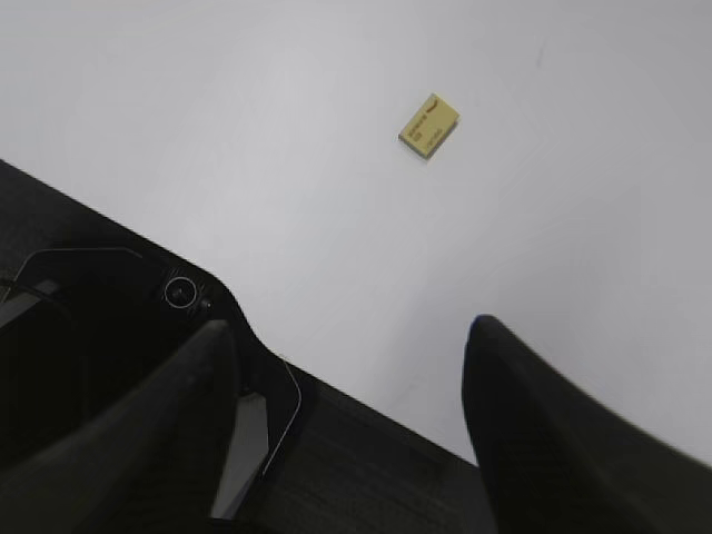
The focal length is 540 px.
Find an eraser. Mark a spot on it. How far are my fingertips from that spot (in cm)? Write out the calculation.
Where the fingertips would meet: at (352, 361), depth ≈ 12.1 cm
Eraser: at (434, 121), depth ≈ 32.3 cm
Forward = object depth − fingertip depth = 32.3 − 12.1 = 20.2 cm
Right of the fingertips ≈ 4.6 cm
Down from the fingertips ≈ -9.9 cm
Straight-line distance = √(forward² + right² + down²) = √(20.2² + 4.6² + (-9.9)²) = 23.0 cm
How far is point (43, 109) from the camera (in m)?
0.332
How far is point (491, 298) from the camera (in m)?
0.331
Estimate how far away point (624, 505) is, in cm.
5.9
